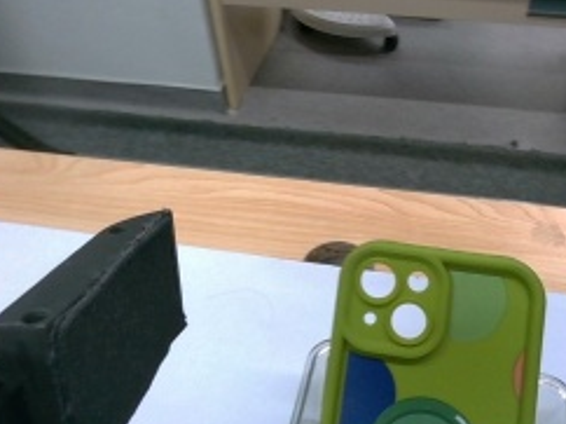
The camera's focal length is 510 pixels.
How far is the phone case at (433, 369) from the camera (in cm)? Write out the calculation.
Real size ~ 7.4 cm
Edge pixels: (331, 359), (536, 379)
Size in pixels = sqrt((536 - 331)**2 + (379 - 359)**2) = 206 px
Distance = focal length * real size / size in pixels = 510 * 7.4 / 206 = 18.3 cm
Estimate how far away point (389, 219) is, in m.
0.378
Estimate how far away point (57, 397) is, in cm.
6.1
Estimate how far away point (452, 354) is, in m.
0.187
